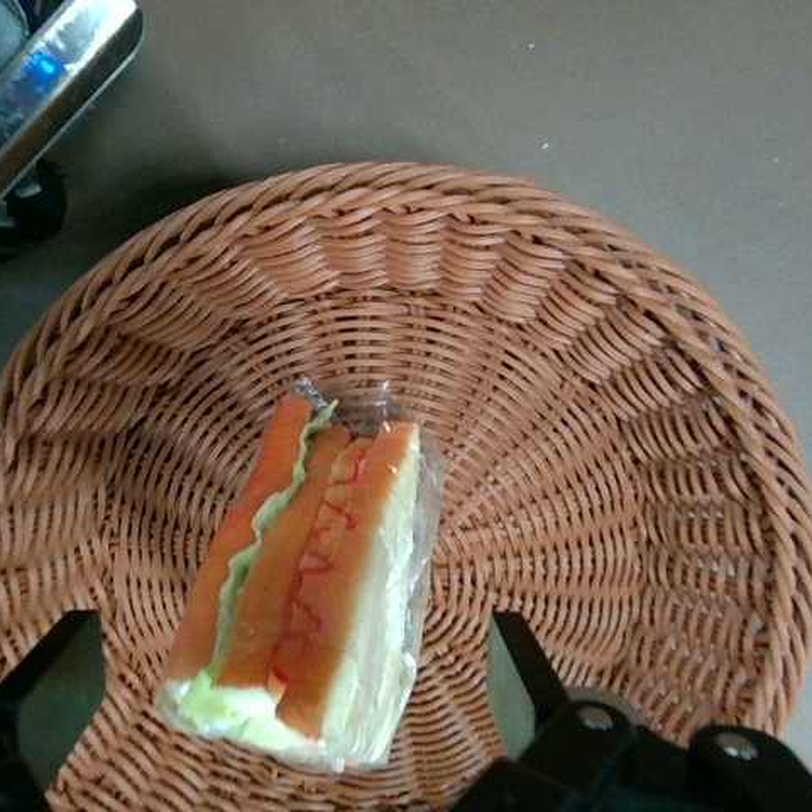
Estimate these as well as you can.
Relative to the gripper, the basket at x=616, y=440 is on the right.
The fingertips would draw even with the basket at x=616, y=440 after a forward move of 9.4 cm.
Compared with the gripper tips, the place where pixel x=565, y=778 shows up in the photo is lower.
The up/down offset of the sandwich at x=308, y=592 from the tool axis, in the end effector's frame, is 0.8 cm up.
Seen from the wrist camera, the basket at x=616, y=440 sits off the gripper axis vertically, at 2.7 cm up.
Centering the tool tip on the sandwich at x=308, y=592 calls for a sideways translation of 0.2 cm right.
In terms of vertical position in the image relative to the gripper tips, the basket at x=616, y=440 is further up.
